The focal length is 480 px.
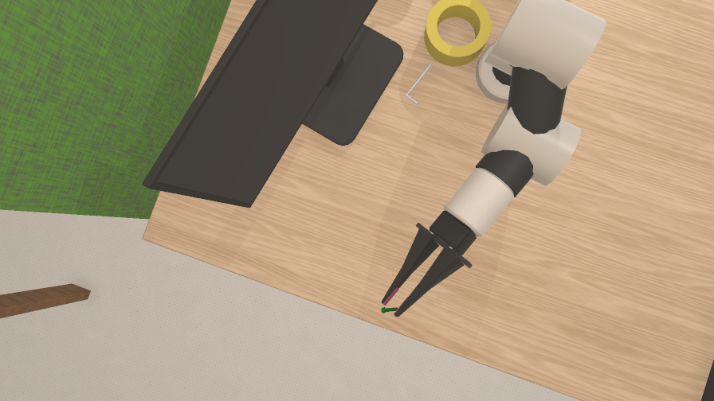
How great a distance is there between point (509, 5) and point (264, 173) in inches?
21.79

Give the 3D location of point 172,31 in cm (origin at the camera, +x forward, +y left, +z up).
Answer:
(109.1, 42.0, 38.5)

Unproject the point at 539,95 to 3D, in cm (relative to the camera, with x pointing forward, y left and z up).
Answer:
(56.7, -21.6, 12.5)

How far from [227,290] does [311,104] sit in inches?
41.13

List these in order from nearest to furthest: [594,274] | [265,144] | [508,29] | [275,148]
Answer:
[508,29] < [265,144] < [275,148] < [594,274]

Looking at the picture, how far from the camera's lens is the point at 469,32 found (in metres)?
0.90

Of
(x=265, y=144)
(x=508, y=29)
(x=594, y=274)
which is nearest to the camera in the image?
(x=508, y=29)

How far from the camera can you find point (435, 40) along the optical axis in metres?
0.85

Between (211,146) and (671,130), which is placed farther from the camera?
(671,130)

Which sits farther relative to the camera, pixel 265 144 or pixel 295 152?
pixel 295 152

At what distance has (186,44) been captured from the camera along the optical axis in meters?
1.17

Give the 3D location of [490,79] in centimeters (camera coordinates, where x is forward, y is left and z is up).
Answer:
(85.2, -23.7, 21.4)

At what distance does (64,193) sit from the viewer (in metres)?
0.93

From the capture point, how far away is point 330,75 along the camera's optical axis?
32.34 inches

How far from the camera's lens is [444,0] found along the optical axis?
0.85 m

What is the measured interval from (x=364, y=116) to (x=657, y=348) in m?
0.66

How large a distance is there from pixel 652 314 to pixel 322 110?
0.69 metres

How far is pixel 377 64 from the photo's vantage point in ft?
2.92

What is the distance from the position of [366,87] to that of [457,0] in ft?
0.72

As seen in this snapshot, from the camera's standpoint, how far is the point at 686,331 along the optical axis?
0.84m

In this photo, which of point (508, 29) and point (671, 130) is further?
point (671, 130)

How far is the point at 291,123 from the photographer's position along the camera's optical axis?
769 millimetres

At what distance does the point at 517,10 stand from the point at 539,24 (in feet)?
0.09
